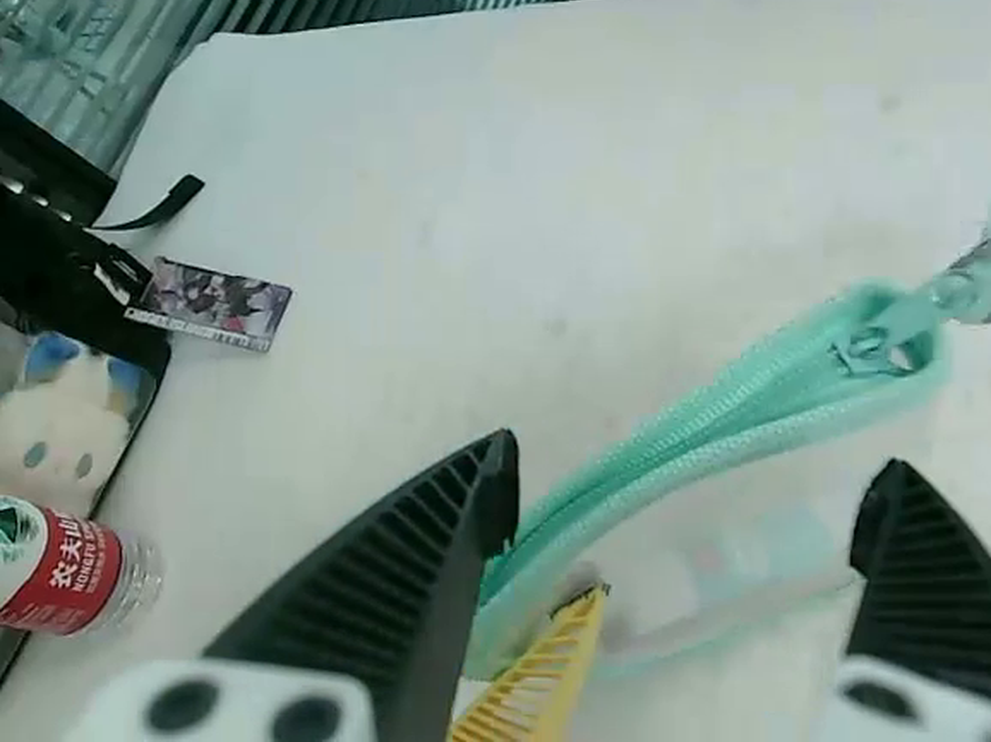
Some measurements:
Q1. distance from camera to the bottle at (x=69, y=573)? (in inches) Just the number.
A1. 16.7

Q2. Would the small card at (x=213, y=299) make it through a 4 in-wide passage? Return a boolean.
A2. true

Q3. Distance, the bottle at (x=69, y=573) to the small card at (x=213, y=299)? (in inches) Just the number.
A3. 8.0

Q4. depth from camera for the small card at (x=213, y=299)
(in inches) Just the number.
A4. 21.8

